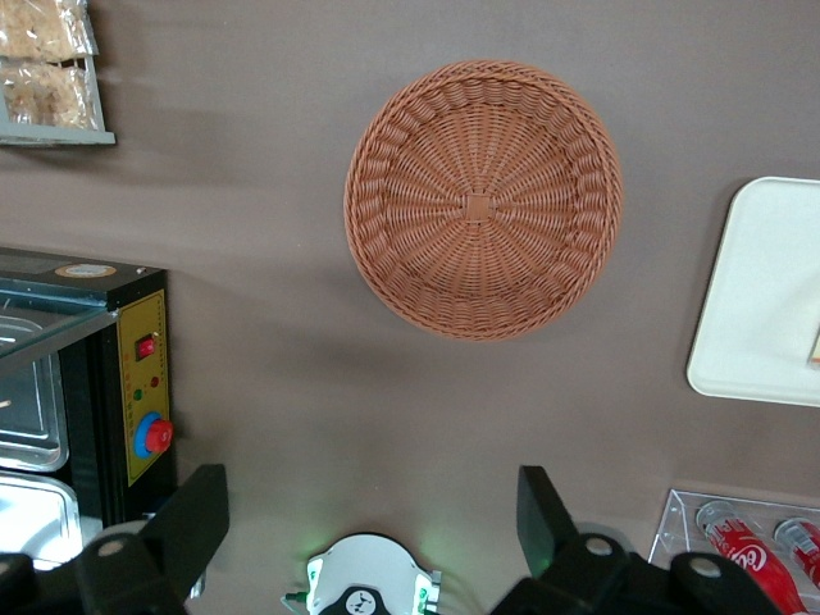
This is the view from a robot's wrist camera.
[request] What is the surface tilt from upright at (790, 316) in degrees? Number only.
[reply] 90
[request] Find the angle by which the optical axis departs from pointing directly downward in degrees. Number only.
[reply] 17
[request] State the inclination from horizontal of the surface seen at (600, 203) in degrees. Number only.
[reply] 61
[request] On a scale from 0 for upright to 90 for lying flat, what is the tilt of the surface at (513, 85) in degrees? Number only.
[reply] 26
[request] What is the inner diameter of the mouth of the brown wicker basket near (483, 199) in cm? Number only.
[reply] 27
